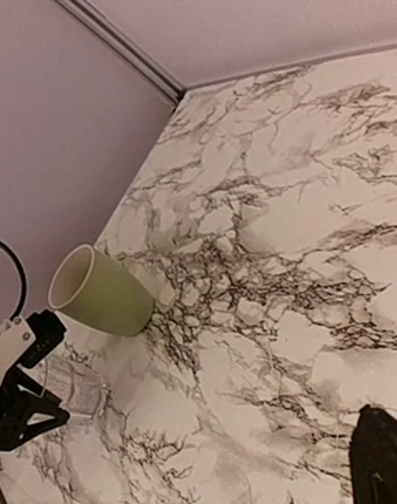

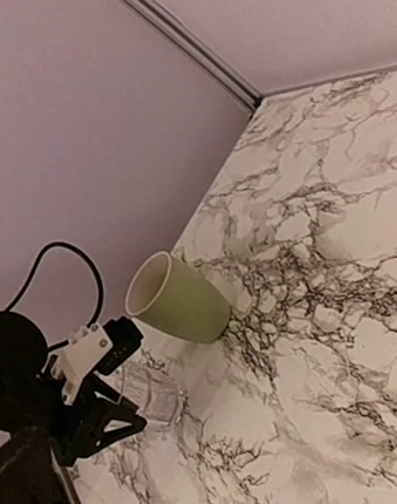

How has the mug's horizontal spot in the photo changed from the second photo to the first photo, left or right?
left
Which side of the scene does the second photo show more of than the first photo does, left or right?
left
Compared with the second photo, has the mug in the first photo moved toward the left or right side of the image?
left
